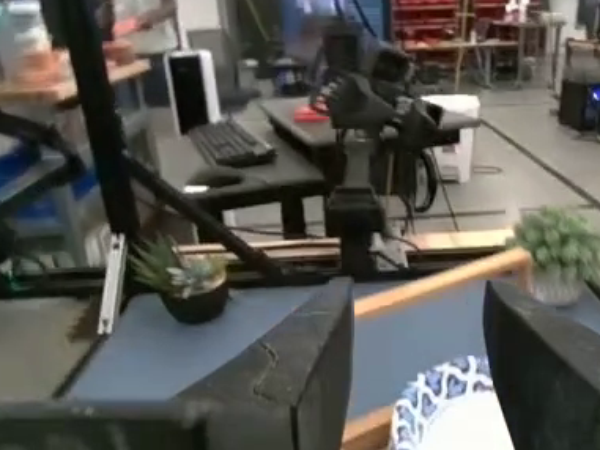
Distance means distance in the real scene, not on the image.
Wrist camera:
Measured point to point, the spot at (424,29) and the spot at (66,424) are 582 centimeters apart.
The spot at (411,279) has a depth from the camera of 85 centimeters.
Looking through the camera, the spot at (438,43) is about 532 centimeters away.
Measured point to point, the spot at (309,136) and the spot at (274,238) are 33 centimeters apart.
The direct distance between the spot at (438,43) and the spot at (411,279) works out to 510 centimeters.
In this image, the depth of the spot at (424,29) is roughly 528 centimeters.
